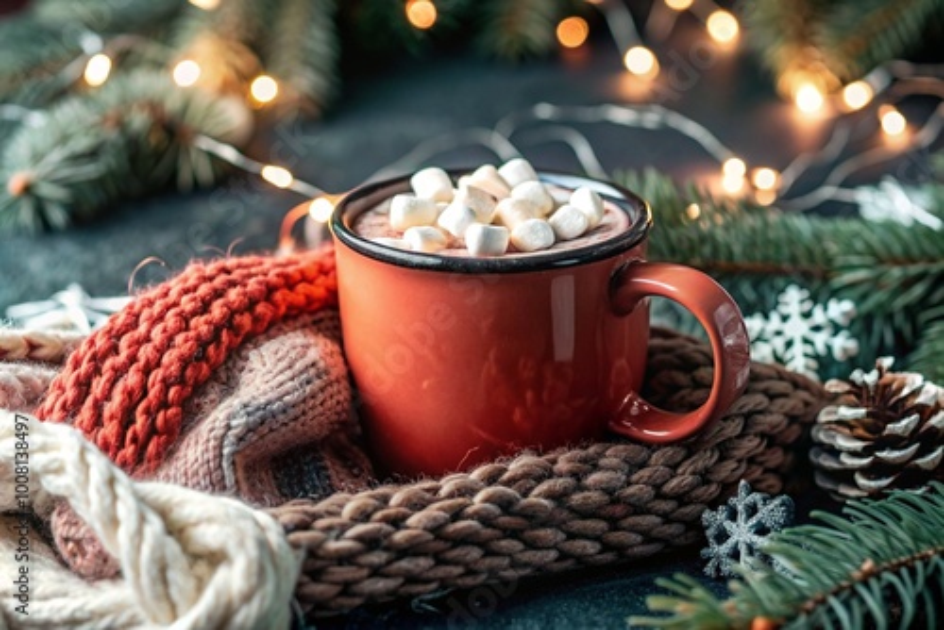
Q1. I want to know how far the red enamel mug @ <516, 340> is from the camera. Use centimetres. Number only.
A1. 47.8

Q2. I want to know how far the white snowflake ornament @ <803, 332> is from the camera. Use centimetres. Number only.
A2. 58.6

Q3. I want to know how far point <123, 227> is from the camera. Use centimetres. Number only.
A3. 77.7

Q4. I want to know how far point <525, 414> is from the camera. Use centimetres. Number only.
A4. 48.8

Q5. I want to know how far point <561, 280> is from the camera. Use centimetres. Number only.
A5. 47.4

Q6. I want to know how far point <197, 414> is from the camera. Use centimetres. Number only.
A6. 48.8

